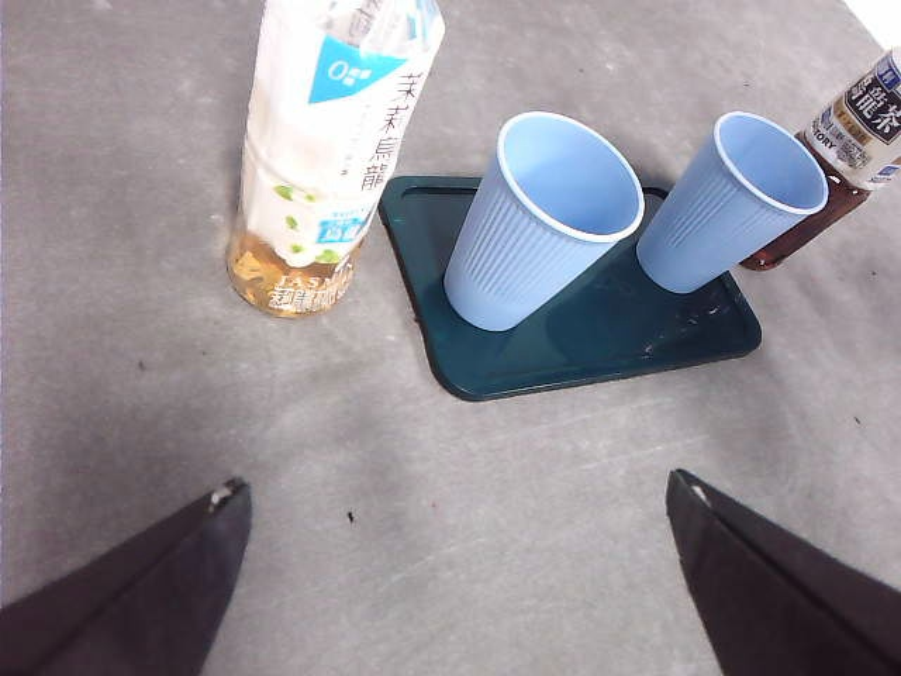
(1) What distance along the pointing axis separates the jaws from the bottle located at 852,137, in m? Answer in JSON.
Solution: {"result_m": 0.339}
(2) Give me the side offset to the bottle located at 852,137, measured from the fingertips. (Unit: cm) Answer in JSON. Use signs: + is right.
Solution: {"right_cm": 25.7}
